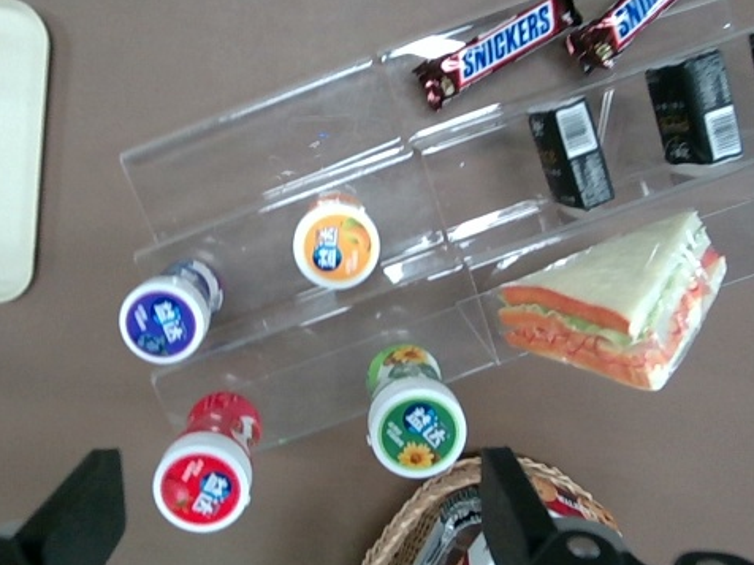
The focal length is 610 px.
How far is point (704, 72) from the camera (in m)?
0.40
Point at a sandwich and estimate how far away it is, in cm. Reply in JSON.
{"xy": [618, 307], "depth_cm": 31.8}
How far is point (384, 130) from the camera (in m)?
0.54
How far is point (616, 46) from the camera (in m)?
0.49
